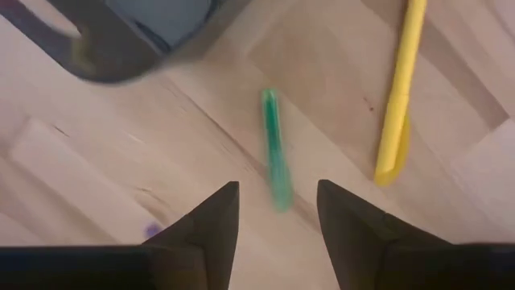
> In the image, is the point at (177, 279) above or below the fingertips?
Below.
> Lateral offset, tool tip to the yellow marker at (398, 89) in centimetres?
8.3 centimeters right.
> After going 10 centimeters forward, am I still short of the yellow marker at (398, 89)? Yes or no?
No.
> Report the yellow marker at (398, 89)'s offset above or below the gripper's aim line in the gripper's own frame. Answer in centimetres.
3.2 centimeters up.
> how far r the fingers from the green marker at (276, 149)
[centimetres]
About 8.0 centimeters.
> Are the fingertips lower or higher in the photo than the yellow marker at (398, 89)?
Lower.
